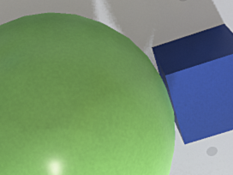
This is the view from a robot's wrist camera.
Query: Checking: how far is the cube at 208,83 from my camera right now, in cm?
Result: 17.2 cm
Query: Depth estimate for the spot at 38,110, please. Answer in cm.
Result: 13.0 cm
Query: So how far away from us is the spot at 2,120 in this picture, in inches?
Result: 5.1 in
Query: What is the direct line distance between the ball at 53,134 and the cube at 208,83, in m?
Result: 0.060 m
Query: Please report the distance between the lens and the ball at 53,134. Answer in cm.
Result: 12.9 cm
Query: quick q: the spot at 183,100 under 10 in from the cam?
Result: yes
